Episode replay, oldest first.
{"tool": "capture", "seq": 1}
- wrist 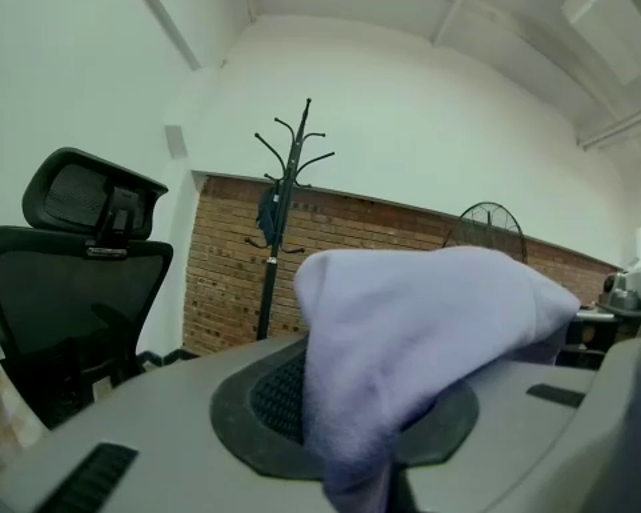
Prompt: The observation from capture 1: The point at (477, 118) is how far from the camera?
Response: 106.9 cm

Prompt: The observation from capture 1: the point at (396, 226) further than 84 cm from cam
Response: Yes

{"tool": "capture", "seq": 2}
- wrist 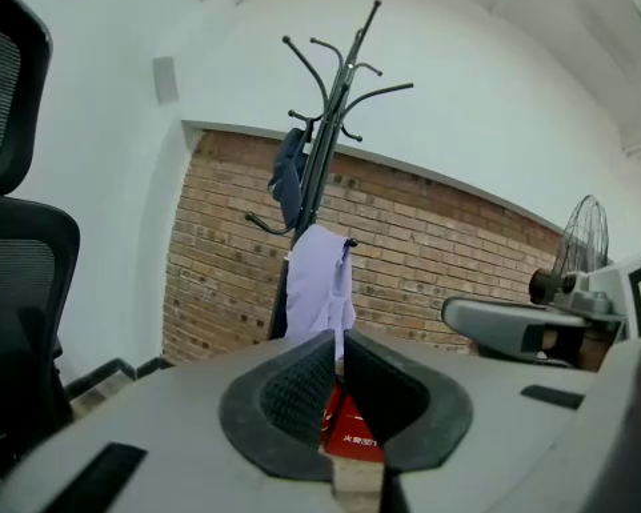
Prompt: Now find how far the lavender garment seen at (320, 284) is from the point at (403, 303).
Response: 65.0 cm

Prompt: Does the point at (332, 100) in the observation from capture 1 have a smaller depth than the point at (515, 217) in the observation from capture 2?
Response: No

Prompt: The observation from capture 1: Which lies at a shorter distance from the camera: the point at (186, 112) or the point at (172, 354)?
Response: The point at (186, 112)

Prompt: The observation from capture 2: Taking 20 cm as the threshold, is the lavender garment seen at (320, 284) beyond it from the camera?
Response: Yes

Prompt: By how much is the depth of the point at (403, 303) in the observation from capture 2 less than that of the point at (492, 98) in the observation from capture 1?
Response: 14.2 cm

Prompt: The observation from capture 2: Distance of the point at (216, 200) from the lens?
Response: 91.3 cm

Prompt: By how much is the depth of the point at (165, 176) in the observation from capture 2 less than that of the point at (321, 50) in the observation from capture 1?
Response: 28.6 cm

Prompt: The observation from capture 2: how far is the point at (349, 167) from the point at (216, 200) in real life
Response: 66.9 cm

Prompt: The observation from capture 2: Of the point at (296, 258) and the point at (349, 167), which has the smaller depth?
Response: The point at (296, 258)

